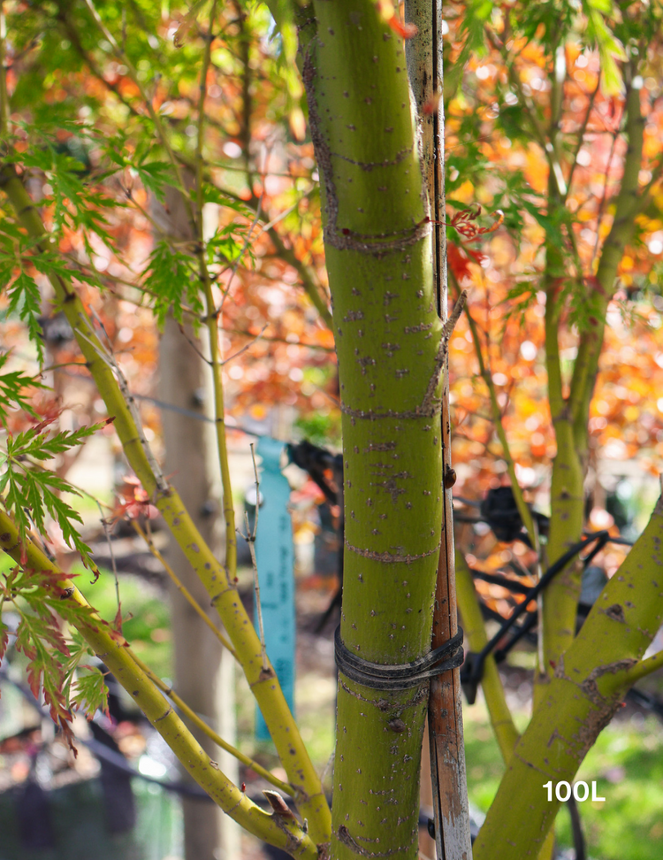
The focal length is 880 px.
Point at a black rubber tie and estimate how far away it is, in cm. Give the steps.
Pixel: (400, 671)
Opposite edges: (339, 670), (462, 660)
Span in the image = sqrt((462 - 339)**2 + (670 - 660)**2) = 123 px
Actual span ~ 6.3 cm
Depth = focal length * actual span / span in the image = 880 * 6.3 / 123 = 45.1 cm
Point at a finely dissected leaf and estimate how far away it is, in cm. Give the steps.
Pixel: (46, 662)
Opposite edges: (39, 607), (71, 745)
Span in the image = sqrt((71 - 39)**2 + (745 - 607)**2) = 142 px
Actual span ~ 7.0 cm
Depth = focal length * actual span / span in the image = 880 * 7.0 / 142 = 43.4 cm
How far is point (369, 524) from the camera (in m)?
0.42
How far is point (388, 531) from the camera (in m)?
0.42
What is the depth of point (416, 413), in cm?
40.7
